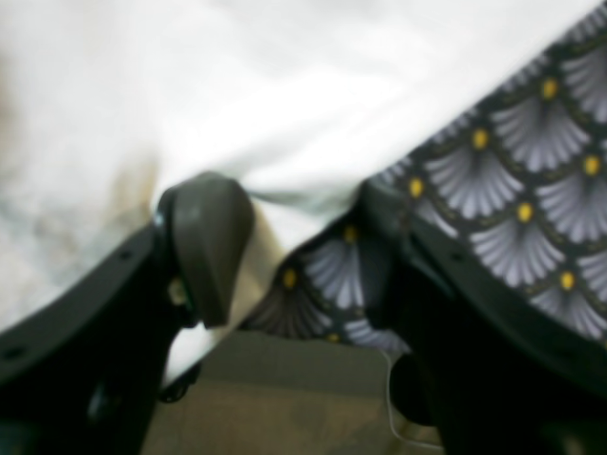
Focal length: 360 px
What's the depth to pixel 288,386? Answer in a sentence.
The distance from the camera to pixel 288,386 is 93.0 centimetres.
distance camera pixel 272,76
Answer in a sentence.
From the lens, pixel 272,76 is about 10.6 centimetres away.
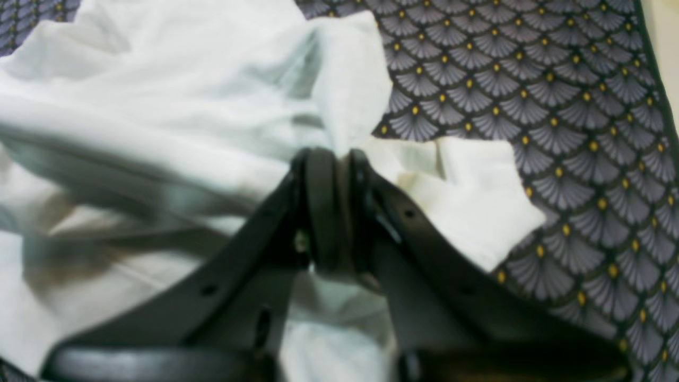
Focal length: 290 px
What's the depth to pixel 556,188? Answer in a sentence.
The distance from the camera to pixel 556,188 is 18.2 centimetres.
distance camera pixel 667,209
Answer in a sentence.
From the lens, pixel 667,209 is about 17.6 centimetres away.
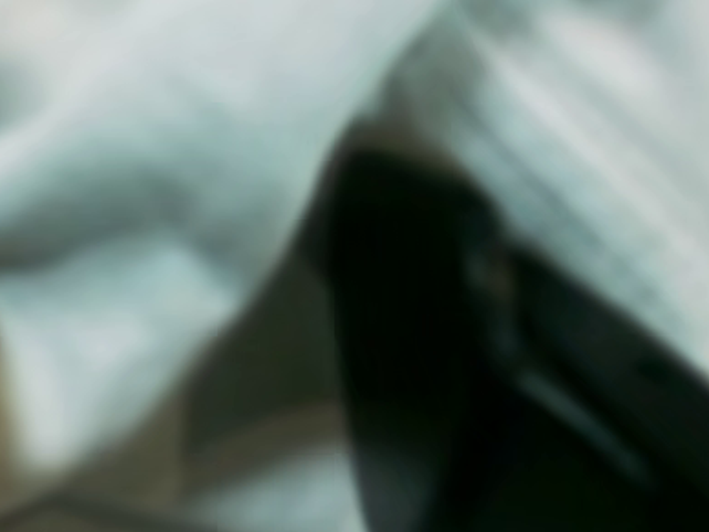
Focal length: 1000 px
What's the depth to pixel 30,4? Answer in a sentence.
The distance from the camera to pixel 30,4 is 8.8 centimetres.
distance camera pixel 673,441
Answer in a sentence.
From the lens, pixel 673,441 is about 7.5 centimetres away.
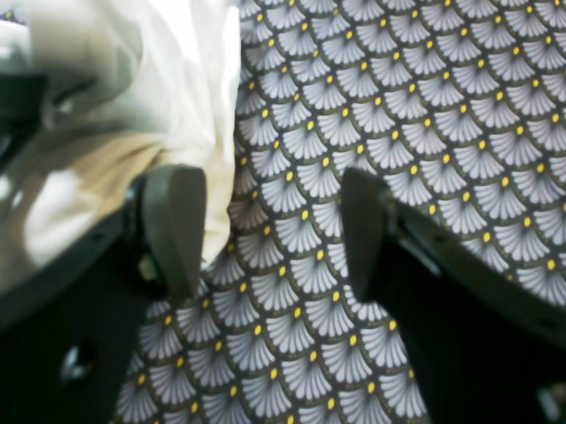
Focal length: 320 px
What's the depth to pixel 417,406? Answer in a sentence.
The distance from the camera to pixel 417,406 is 19.5 centimetres.
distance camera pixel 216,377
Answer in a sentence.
From the lens, pixel 216,377 is about 20.1 centimetres away.
